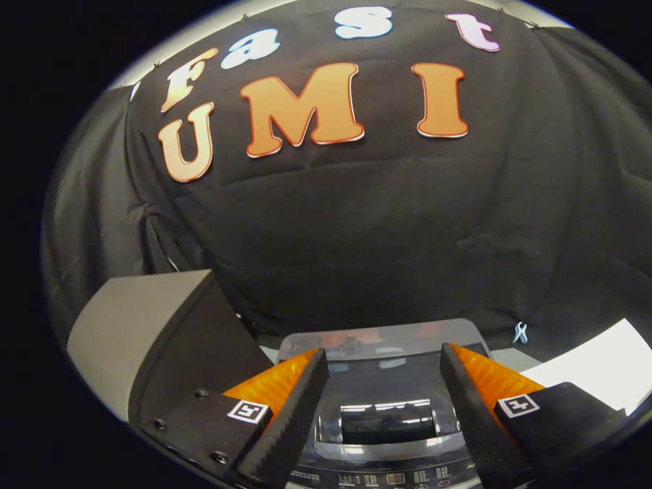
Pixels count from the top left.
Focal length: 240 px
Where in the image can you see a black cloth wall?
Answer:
(419, 228)
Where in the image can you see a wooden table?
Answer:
This photo doesn't show any wooden table.
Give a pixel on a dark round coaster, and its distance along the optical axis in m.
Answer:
I'd need a view that shows the dark round coaster, and this one doesn't.
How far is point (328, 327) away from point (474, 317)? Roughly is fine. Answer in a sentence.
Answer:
The 3D distance between point (328, 327) and point (474, 317) comes to 0.75 meters.
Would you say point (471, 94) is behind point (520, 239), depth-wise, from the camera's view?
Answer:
No.
